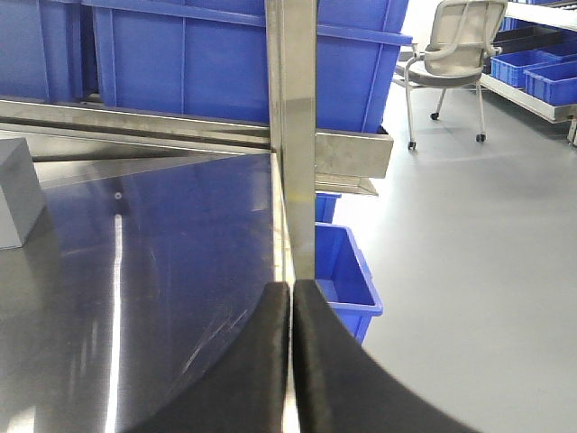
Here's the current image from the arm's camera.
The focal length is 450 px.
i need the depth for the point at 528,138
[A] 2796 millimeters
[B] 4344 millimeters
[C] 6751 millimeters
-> A
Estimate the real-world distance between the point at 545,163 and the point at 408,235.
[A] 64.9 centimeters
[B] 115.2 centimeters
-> B
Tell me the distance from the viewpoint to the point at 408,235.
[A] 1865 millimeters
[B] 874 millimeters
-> A
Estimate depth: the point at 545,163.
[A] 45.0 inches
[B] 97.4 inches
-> B
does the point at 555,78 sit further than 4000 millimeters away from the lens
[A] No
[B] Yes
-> A
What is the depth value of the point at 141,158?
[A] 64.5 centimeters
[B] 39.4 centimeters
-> A
